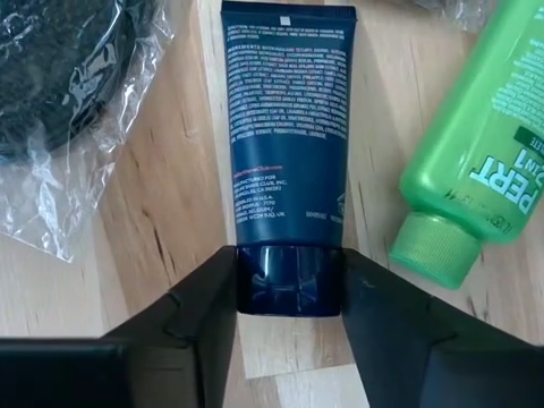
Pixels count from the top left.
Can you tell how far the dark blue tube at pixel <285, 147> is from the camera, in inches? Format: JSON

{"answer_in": 3.9}

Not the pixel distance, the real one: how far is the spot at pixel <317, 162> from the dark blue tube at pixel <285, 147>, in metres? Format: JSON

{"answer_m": 0.010}

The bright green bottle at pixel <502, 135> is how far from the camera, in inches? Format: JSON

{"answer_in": 4.0}

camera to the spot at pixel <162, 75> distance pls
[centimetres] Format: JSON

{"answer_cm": 12.0}

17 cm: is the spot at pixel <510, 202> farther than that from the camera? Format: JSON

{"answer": false}

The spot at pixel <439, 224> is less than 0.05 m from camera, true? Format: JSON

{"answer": false}

